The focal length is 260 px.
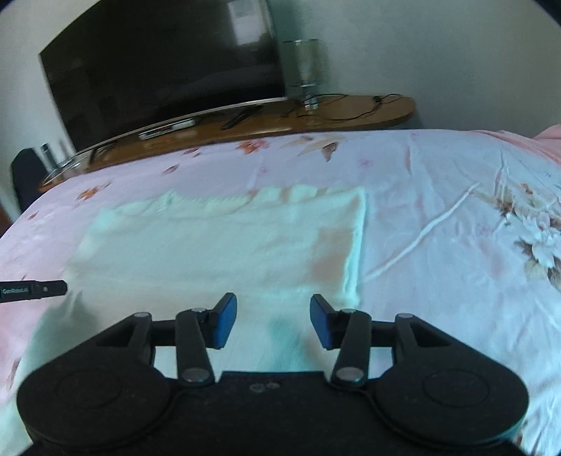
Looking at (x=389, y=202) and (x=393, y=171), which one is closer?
(x=389, y=202)

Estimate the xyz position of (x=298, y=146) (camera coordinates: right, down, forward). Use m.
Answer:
(0.044, -0.162, 0.443)

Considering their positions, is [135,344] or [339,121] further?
[339,121]

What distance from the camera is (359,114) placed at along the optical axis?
781 mm

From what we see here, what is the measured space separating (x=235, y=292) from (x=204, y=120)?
0.97 metres

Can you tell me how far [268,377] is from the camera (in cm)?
5.7

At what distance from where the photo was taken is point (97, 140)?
1.03m

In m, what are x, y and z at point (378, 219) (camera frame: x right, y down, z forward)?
(0.117, -0.021, 0.272)

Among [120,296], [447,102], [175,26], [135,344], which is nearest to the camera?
[135,344]

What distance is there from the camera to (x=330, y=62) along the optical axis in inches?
35.07

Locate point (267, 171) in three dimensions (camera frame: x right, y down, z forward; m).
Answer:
(-0.010, -0.104, 0.397)

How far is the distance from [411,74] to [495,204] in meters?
0.93

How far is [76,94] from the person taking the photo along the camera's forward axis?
848 mm

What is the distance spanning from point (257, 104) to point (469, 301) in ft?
2.96

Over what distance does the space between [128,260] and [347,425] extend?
12.23 inches

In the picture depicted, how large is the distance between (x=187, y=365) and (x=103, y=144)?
1380 millimetres

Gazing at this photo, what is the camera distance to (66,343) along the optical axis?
0.20 m

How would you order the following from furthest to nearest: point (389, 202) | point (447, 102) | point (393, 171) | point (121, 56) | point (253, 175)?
point (447, 102)
point (121, 56)
point (253, 175)
point (393, 171)
point (389, 202)

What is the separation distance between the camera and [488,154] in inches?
13.24

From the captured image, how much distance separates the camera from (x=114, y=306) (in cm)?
23.4

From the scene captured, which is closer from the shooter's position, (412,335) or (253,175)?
(412,335)

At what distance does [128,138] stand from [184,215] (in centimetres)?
100.8

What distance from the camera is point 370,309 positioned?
19.6 centimetres
